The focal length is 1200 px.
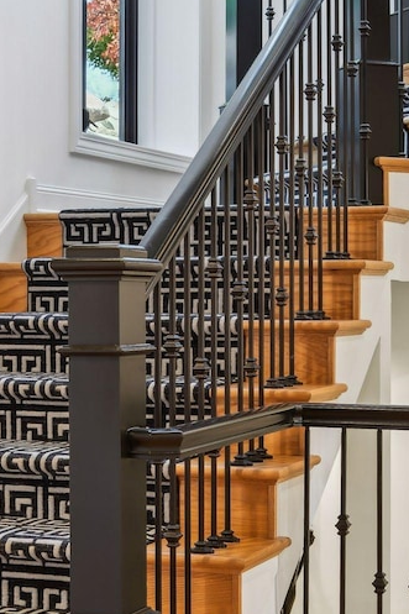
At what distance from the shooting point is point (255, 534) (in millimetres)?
2969

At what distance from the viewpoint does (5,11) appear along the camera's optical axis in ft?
14.7

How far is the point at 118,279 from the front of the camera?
2.25 meters

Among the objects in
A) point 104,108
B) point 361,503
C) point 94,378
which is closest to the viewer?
point 94,378

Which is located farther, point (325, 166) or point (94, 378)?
point (325, 166)

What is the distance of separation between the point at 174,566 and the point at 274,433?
2.22 feet

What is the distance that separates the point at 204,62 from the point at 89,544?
13.7ft

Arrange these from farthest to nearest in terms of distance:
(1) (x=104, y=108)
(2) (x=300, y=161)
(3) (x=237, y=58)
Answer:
(1) (x=104, y=108)
(3) (x=237, y=58)
(2) (x=300, y=161)

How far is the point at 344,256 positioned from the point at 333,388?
0.54 m

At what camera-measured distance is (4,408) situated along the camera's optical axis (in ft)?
11.9

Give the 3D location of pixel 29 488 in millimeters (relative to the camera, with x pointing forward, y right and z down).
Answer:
(3271, -471, 489)

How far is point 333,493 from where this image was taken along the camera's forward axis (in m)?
5.13

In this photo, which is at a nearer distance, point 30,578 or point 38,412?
point 30,578

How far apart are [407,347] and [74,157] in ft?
5.78

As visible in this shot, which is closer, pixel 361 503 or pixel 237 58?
pixel 361 503

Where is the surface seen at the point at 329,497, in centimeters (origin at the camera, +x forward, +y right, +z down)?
(516, 54, 82)

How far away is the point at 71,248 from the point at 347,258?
168 centimetres

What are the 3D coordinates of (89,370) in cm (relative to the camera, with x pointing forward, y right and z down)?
(229, -22, 12)

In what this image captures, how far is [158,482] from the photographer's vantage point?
2371 millimetres

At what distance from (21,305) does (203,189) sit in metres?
1.75

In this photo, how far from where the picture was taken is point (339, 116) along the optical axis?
4.27m

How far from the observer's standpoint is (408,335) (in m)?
5.45

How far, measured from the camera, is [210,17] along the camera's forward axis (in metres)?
6.17
